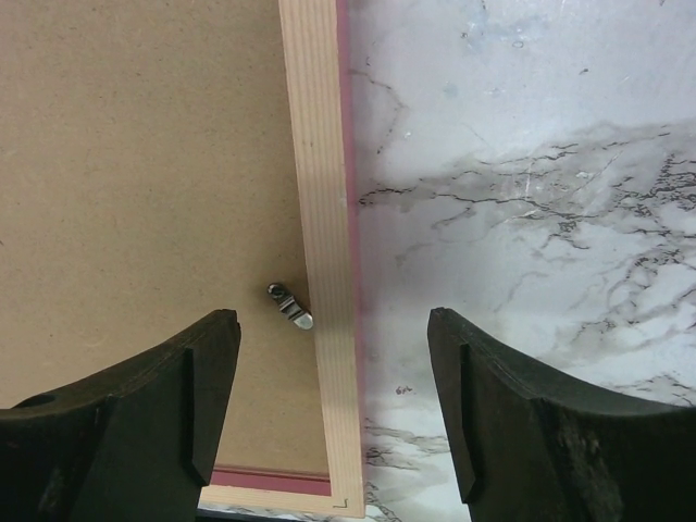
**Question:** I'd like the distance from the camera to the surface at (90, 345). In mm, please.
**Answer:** Seen from the camera, the surface at (90, 345) lies at a depth of 202 millimetres.

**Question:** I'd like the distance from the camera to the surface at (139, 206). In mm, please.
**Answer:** Seen from the camera, the surface at (139, 206) lies at a depth of 165 millimetres.

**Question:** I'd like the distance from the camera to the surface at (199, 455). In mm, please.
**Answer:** Seen from the camera, the surface at (199, 455) lies at a depth of 111 millimetres.

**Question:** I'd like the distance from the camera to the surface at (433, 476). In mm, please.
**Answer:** Seen from the camera, the surface at (433, 476) lies at a depth of 214 millimetres.

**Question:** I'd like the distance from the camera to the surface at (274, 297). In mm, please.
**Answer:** Seen from the camera, the surface at (274, 297) lies at a depth of 173 millimetres.

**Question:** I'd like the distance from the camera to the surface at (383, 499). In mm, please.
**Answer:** Seen from the camera, the surface at (383, 499) lies at a depth of 227 millimetres.

